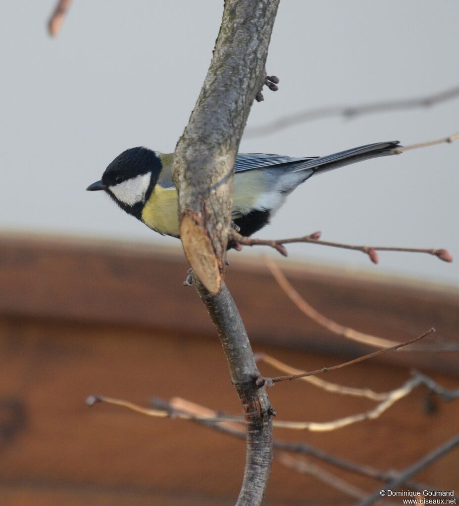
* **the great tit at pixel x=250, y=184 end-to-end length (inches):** 6.3
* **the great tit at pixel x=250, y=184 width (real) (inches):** 1.6
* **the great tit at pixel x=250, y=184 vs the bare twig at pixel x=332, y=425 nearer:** bare twig
